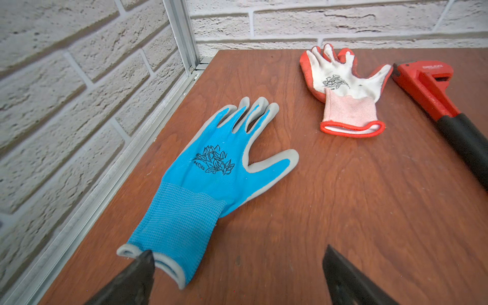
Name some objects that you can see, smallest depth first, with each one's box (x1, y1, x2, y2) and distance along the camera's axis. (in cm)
blue glove: [117, 97, 299, 289]; 18.5 cm
white and red glove: [300, 44, 392, 138]; 22.6 cm

